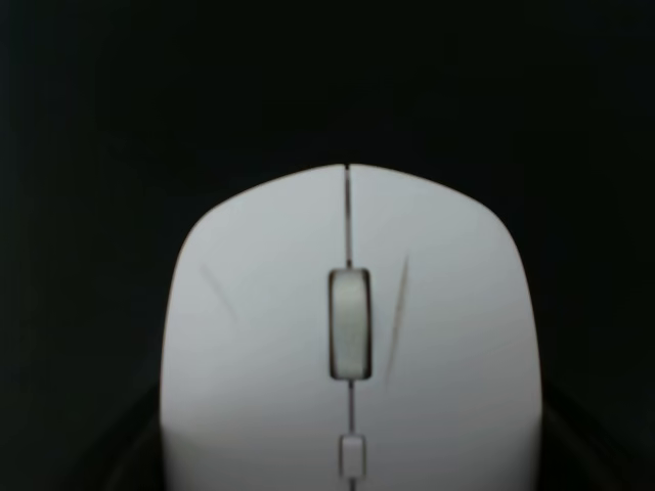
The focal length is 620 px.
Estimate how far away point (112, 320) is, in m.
0.187
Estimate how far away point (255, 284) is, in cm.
9.6
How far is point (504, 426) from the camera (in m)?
0.097
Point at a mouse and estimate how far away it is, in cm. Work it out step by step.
Location: (351, 350)
Edge pixels: (165, 327), (534, 327)
Span in the image = 534 - 165 = 369 px
Physical span ≈ 5.8 cm
Distance = focal length * physical span / span in the image = 620 * 5.8 / 369 = 9.7 cm
